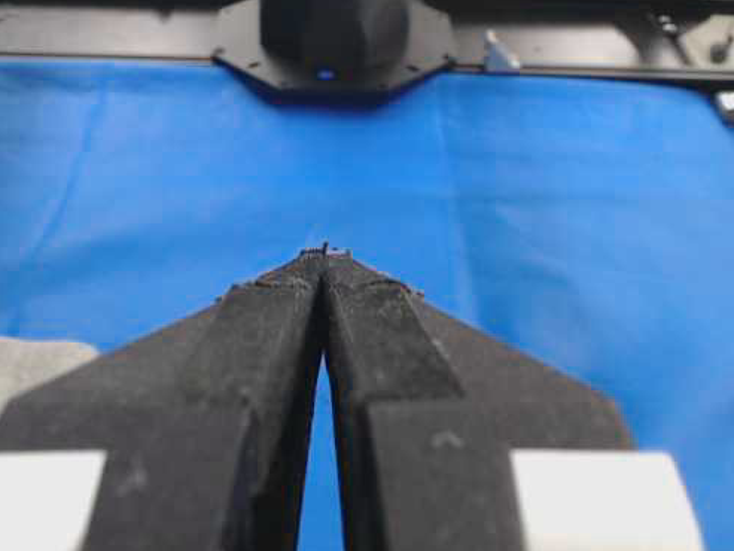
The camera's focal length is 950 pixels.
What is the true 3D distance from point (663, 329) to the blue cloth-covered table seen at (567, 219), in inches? 21.8 in
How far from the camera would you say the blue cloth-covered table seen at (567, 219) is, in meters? 0.660 m
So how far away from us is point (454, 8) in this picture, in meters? 0.958 m
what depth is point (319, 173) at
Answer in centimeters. 69.6 cm
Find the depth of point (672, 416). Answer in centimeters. 10.5 cm
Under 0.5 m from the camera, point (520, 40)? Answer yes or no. no
